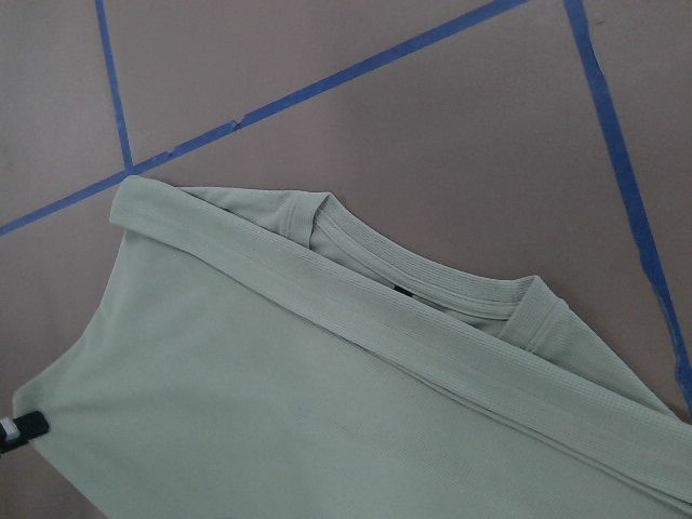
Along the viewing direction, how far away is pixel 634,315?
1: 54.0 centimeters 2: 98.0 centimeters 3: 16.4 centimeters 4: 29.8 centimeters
4: 29.8 centimeters

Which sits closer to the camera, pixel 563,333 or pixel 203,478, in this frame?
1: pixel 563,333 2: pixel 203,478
1: pixel 563,333

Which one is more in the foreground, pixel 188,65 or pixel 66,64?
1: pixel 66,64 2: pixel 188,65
2: pixel 188,65

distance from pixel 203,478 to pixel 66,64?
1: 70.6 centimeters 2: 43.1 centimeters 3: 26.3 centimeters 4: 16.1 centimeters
2: 43.1 centimeters

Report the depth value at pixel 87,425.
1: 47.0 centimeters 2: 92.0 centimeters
1: 47.0 centimeters

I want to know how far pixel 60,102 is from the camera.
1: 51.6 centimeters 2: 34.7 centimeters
1: 51.6 centimeters

